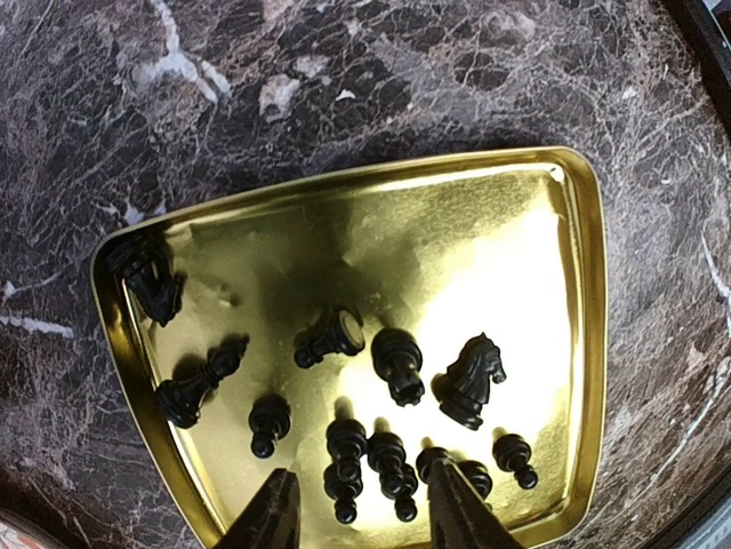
Query: Would you say pixel [584, 100] lies more than 80mm from where the camera is? True or false?
Result: True
Query: How far off is pixel [368, 249] from whoever took this picture in mm? Leave out the unit.
Result: 128
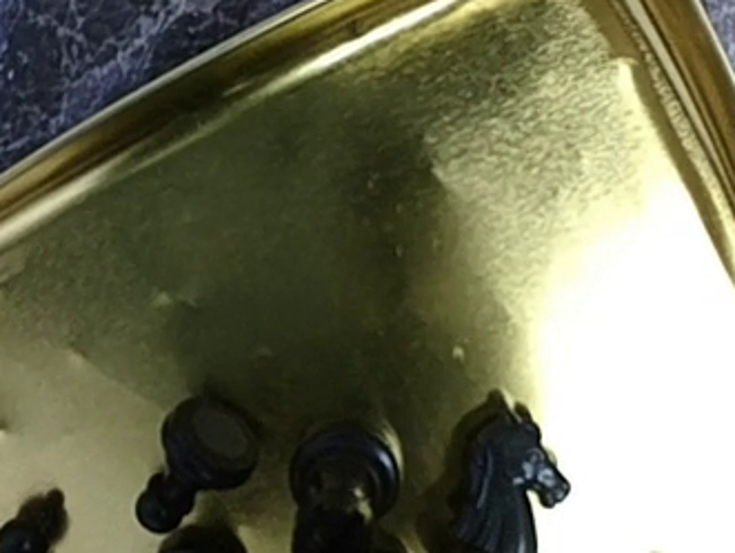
Query: Would you say pixel [121, 374] lies more than 70mm from where the camera is? True or false?
Result: True
Query: How far off is pixel [172, 443] from whoever took this picture in mm? Leave out the unit.
Result: 112
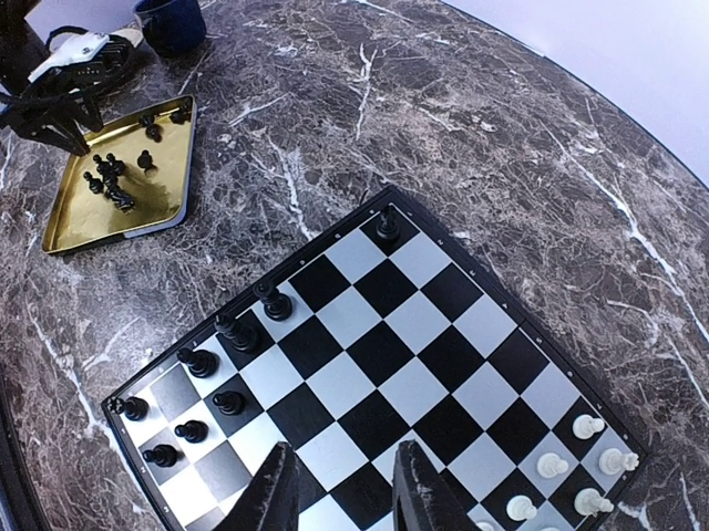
Query: Would you say pixel [94, 365] lies more than 470mm from where the camera is? True or false?
Result: False
Query: How far off is pixel [265, 156] from whoever took this picture in mm? Leave out the unit.
Result: 335
